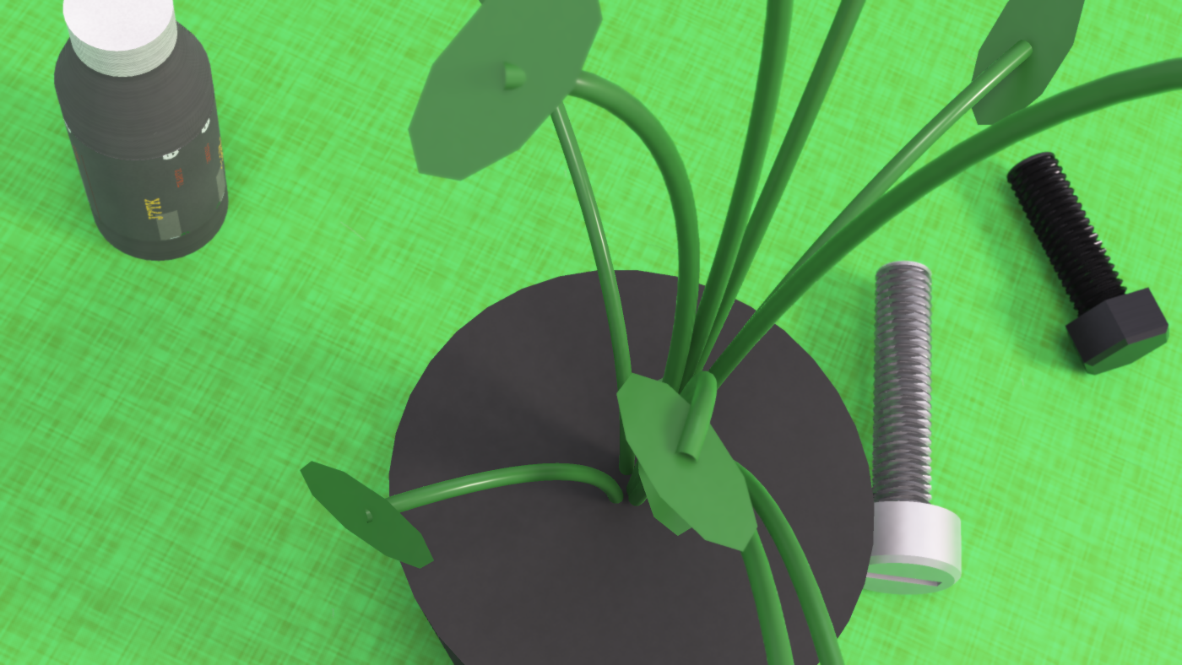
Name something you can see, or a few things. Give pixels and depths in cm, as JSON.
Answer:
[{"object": "bolt", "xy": [903, 443], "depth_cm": 52.3}]

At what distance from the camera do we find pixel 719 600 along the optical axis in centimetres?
40.1

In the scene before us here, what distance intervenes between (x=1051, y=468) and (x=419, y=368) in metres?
0.223

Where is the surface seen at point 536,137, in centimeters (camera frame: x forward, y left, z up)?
(58.3, 2.0, 7.2)

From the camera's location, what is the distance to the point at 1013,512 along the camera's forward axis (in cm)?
54.8

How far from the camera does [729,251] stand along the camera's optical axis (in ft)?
0.960

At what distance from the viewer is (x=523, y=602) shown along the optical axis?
1.291ft

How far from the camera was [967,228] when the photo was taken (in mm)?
593

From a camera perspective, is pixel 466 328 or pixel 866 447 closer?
pixel 466 328

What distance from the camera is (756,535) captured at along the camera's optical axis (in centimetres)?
27.6

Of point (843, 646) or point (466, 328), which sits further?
point (843, 646)

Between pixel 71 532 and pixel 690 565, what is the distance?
0.695ft

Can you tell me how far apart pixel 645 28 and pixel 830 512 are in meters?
0.258

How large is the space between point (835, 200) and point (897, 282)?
55mm

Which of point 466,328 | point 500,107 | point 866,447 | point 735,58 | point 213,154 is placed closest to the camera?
point 500,107

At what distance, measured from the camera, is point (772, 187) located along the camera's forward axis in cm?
29.7

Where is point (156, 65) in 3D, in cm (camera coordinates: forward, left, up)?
(45.7, 12.5, 7.7)

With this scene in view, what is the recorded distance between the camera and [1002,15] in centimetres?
33.9
